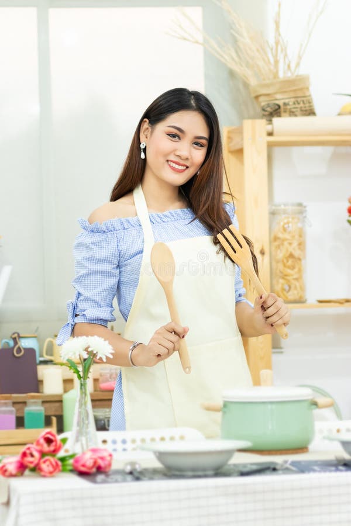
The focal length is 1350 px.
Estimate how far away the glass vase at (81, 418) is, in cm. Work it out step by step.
Endpoints: (87, 381), (74, 453)
Physical size: about 14.6 cm
Size in pixels = sqrt((87 - 74)^2 + (453 - 381)^2) = 73 px
Depth = focal length * physical size / size in pixels = 1350 * 14.6 / 73 = 270.0 cm
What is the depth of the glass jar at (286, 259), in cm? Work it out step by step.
Endpoints: (287, 203), (287, 303)
Physical size: about 31.9 cm
Size in pixels = 303 - 203 = 100 px
Depth = focal length * physical size / size in pixels = 1350 * 31.9 / 100 = 430.6 cm
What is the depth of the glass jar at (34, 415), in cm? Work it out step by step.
Endpoints: (34, 399), (34, 428)
Physical size: about 9.9 cm
Size in pixels = 428 - 399 = 29 px
Depth = focal length * physical size / size in pixels = 1350 * 9.9 / 29 = 460.9 cm
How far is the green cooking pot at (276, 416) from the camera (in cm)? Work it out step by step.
Endpoints: (202, 406), (333, 406)
Physical size: about 25.1 cm
Size in pixels = 333 - 202 = 131 px
Depth = focal length * physical size / size in pixels = 1350 * 25.1 / 131 = 258.7 cm
